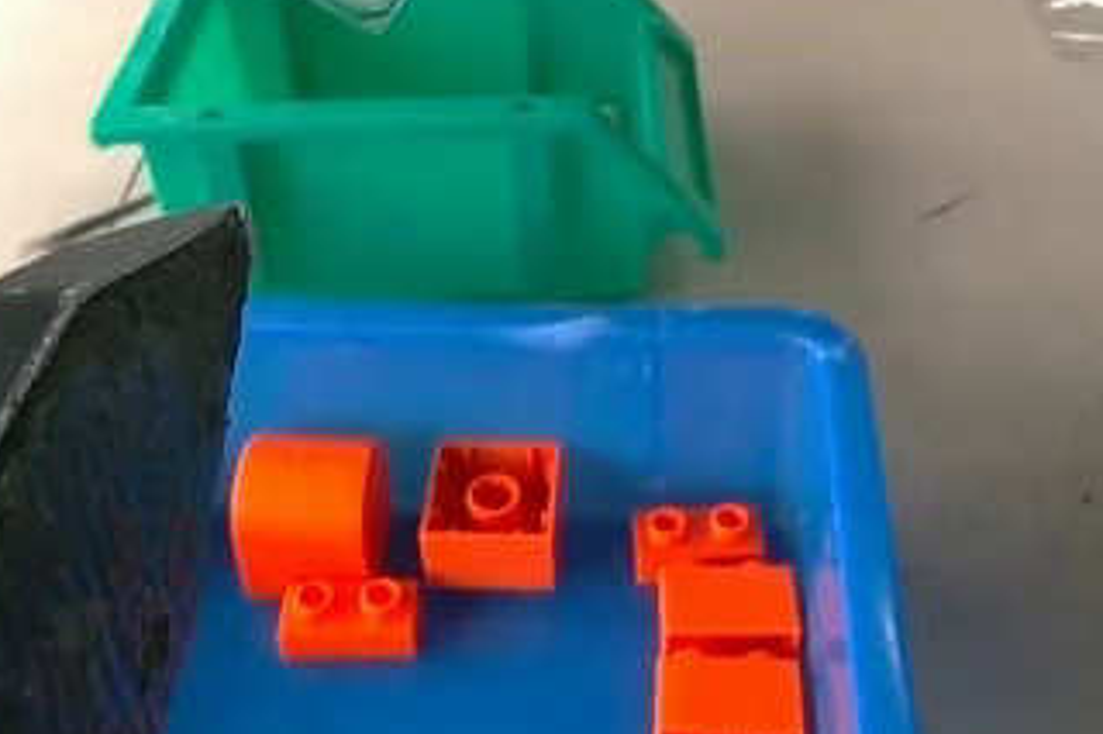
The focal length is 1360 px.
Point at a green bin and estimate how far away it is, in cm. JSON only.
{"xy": [498, 146], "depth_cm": 34.3}
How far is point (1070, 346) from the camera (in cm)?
37.6
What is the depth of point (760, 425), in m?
0.305
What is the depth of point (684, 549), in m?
0.301
